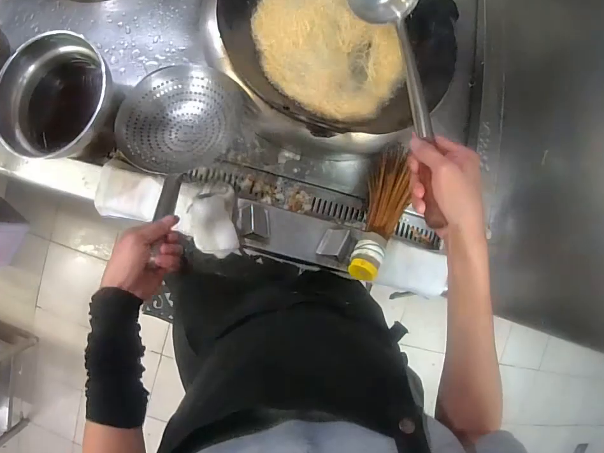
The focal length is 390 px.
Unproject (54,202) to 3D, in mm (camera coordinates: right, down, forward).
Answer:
(-1047, -102, 1430)

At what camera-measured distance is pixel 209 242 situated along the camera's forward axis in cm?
66.1

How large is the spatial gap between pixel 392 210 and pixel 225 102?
381mm

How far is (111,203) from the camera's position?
2.279ft

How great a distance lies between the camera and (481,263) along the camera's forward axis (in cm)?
39.0

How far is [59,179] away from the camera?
69.5 cm

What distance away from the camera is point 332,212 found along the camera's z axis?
2.664 ft

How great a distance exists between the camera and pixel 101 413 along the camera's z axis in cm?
39.3

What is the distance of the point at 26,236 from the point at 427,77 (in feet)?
5.537

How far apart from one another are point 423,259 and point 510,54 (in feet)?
1.834

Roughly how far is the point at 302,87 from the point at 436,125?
36.4 centimetres

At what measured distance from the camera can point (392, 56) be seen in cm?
69.5

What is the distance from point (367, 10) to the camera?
2.117 feet

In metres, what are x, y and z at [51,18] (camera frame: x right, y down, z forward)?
(-0.610, -0.535, 0.738)

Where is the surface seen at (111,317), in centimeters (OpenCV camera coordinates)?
(-23.1, 11.5, 43.3)

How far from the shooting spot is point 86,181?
69.7 centimetres
